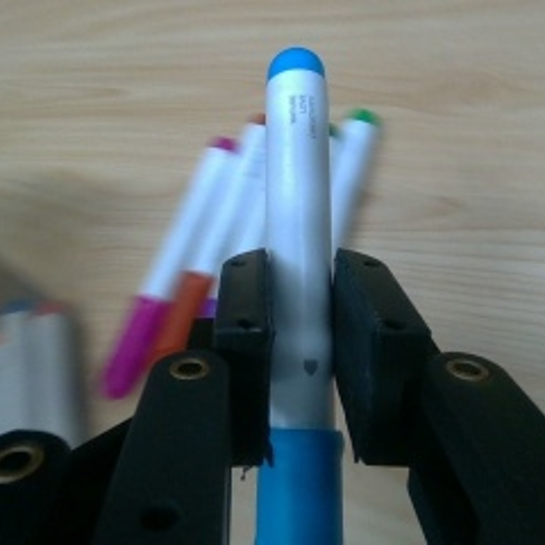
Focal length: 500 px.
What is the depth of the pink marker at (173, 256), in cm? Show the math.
Real size ~ 13.1 cm
Endpoints: (113, 396), (224, 139)
Apparent size = sqrt((224 - 113)**2 + (396 - 139)**2) = 280 px
Distance = focal length * real size / apparent size = 500 * 13.1 / 280 = 23.4 cm
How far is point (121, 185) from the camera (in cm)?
27.5
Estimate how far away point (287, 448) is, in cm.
8.8
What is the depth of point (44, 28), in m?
0.361
